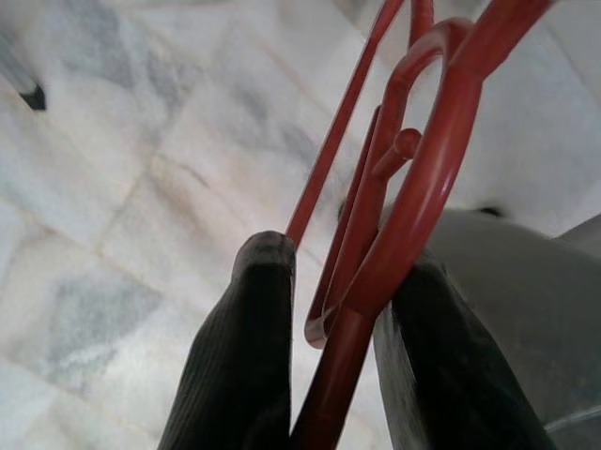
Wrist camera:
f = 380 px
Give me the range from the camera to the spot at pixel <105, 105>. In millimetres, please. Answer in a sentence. In camera coordinates, the spot at pixel <105, 105> has a depth of 594mm.
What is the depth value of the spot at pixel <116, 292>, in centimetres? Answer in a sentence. The distance between the lens and the spot at pixel <116, 292> is 62.9cm.
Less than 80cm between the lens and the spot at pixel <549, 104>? yes
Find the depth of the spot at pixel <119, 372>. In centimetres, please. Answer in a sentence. The depth of the spot at pixel <119, 372> is 64.4cm.
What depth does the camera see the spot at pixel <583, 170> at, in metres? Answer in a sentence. The spot at pixel <583, 170> lies at roughly 0.596m from the camera.
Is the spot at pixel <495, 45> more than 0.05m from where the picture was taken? yes
